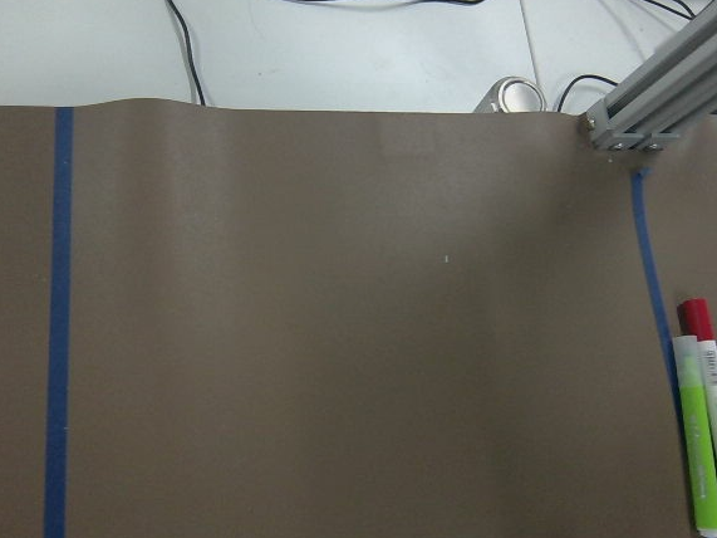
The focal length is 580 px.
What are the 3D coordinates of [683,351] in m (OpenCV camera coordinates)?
(0.233, 0.059, 0.411)

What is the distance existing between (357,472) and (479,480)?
0.255 feet

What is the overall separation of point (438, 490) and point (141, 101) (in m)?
0.307

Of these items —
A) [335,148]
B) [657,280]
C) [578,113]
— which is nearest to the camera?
[335,148]

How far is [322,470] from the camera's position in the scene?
34.4 cm

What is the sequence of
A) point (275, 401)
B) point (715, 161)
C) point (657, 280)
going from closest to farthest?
point (275, 401), point (657, 280), point (715, 161)

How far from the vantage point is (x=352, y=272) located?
14.95 inches

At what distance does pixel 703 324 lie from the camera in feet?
1.359

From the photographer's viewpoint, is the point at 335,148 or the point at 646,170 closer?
the point at 335,148

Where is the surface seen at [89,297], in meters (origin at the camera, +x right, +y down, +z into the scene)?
(-0.155, 0.016, 0.342)

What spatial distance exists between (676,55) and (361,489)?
33.1 cm

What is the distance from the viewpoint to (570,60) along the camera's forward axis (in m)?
0.604

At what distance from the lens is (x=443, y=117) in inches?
16.70

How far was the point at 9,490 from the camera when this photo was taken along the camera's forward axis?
30.9 centimetres

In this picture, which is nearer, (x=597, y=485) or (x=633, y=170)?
(x=597, y=485)

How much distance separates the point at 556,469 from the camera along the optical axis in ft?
1.227

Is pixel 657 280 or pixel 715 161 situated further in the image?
pixel 715 161

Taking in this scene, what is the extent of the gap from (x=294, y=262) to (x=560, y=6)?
17.84 inches

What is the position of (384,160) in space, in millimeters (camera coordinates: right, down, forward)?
(18, -76, 405)

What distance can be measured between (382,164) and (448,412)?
0.567ft

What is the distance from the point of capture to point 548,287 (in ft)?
1.336

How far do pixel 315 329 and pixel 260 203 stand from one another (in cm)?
9.0

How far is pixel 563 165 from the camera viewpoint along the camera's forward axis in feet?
1.429
